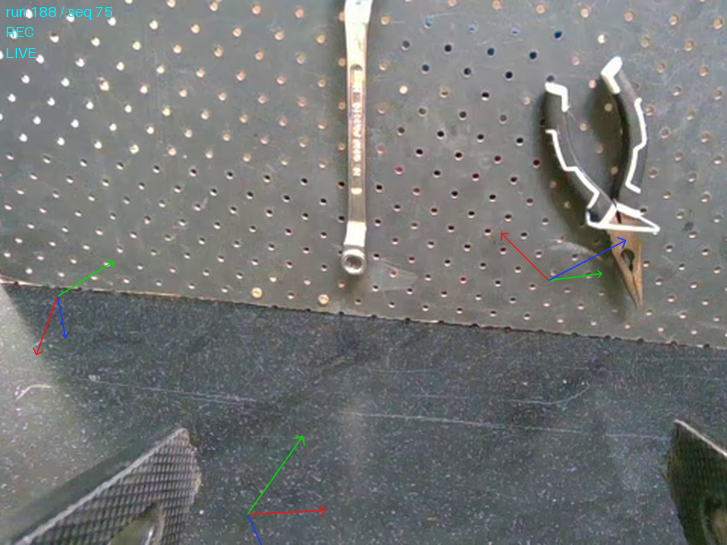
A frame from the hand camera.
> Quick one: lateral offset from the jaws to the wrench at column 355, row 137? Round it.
Approximately 0.06 meters left.
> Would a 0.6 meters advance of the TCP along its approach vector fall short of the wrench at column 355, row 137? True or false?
false
